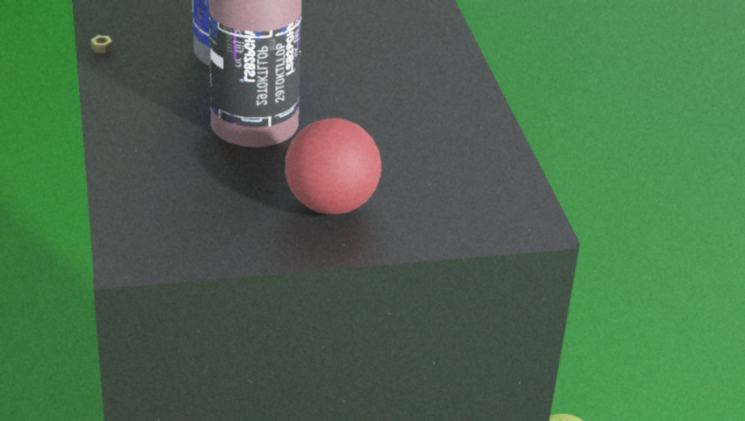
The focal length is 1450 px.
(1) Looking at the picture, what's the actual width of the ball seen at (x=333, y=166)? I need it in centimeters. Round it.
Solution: 6 centimetres
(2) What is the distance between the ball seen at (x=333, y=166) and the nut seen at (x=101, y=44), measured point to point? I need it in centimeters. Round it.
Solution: 25 centimetres
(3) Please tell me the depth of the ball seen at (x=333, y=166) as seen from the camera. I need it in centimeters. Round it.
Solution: 83 centimetres
